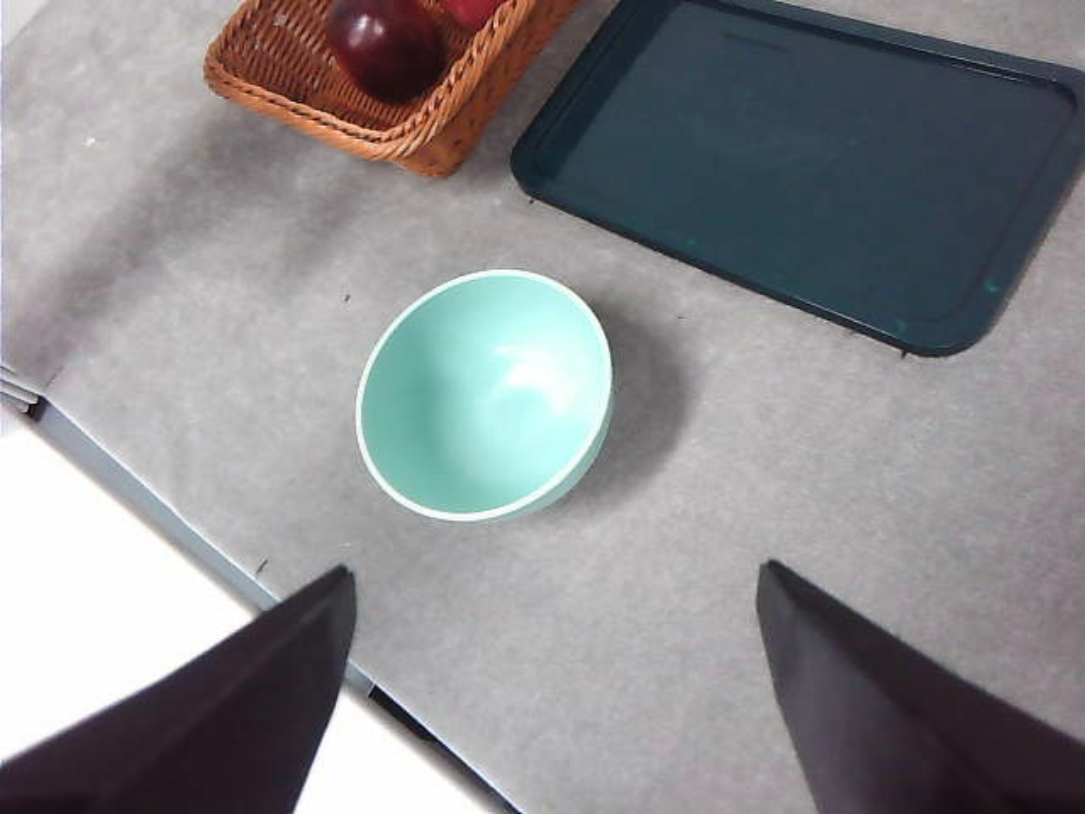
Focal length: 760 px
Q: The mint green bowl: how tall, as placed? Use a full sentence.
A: As it sits, the mint green bowl is 5.7 cm tall.
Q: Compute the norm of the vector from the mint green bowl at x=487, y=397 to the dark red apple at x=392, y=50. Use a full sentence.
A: A string stretched from the mint green bowl at x=487, y=397 to the dark red apple at x=392, y=50 would measure 22.8 cm.
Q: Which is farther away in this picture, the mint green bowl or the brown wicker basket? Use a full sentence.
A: When the mint green bowl and the brown wicker basket are compared by camera distance, the farther is the brown wicker basket.
